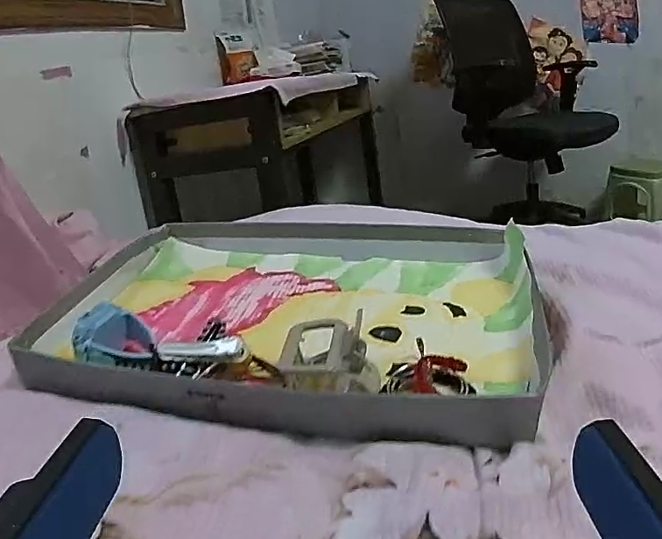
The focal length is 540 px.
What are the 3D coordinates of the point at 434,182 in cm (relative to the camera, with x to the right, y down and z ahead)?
(44.4, -37.2, 226.4)

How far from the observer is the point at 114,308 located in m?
0.360

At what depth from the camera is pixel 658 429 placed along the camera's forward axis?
249mm

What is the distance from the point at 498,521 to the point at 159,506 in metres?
0.153

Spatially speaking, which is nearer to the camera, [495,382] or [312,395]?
[312,395]

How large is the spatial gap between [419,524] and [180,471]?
0.395ft

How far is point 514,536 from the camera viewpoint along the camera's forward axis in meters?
0.199

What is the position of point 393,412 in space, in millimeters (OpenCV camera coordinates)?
(32, 72, 265)

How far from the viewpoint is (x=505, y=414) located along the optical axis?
0.254 m

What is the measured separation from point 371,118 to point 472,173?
0.485 metres

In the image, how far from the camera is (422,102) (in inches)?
84.88

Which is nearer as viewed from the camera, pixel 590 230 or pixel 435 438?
pixel 435 438

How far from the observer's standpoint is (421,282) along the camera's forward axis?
45.1 cm

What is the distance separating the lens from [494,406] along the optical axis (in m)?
0.253

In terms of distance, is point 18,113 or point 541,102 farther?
point 541,102

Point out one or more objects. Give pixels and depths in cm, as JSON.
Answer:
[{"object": "shallow grey tray", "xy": [276, 407], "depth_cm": 28.0}, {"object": "desk", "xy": [250, 143], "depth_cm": 116.8}, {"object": "silver clip", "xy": [202, 351], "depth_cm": 32.6}, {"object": "black office chair", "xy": [545, 131], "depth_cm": 156.3}, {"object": "green stool", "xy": [641, 187], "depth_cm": 177.6}]

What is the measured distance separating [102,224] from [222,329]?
90.6 centimetres

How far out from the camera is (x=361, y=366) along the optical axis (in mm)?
310
